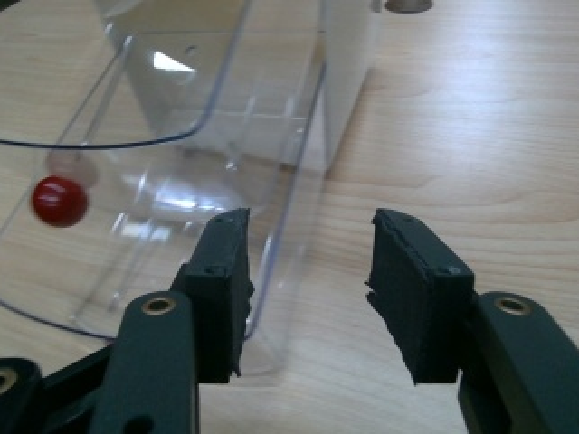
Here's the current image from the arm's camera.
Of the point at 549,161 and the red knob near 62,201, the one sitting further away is the point at 549,161.
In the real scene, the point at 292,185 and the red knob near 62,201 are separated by 0.151 m, point to point.
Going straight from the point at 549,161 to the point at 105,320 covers 0.274 m.
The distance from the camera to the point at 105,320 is 0.204 m.
